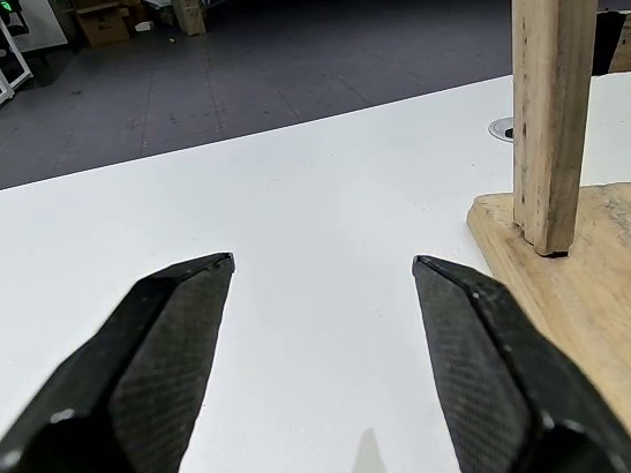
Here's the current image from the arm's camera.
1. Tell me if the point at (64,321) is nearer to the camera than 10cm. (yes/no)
No
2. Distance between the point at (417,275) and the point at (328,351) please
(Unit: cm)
Roughly 11.9cm.
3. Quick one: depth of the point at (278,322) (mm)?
I'd estimate 220mm.
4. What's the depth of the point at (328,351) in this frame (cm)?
Its depth is about 20.1cm.
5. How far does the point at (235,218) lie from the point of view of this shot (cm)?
30.9cm, roughly.
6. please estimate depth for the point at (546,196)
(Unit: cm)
About 19.0cm from the camera.
